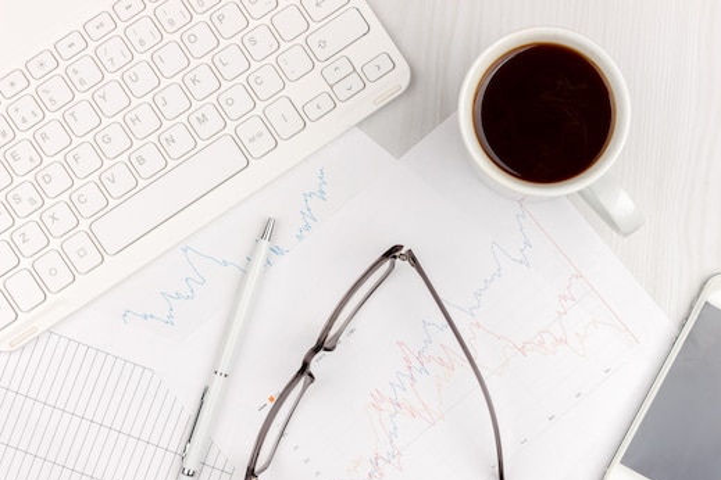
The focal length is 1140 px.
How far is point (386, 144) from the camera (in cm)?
57.4
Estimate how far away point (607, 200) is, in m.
0.52
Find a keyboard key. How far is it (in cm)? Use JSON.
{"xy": [168, 194], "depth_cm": 55.8}
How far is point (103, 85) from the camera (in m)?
0.56
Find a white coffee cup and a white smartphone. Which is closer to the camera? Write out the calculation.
White coffee cup: pixel (588, 176), depth ~ 51.3 cm
White smartphone: pixel (707, 404), depth ~ 57.8 cm
Depths: 51.3 < 57.8
Answer: white coffee cup
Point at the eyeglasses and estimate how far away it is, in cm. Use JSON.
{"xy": [306, 382], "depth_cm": 56.4}
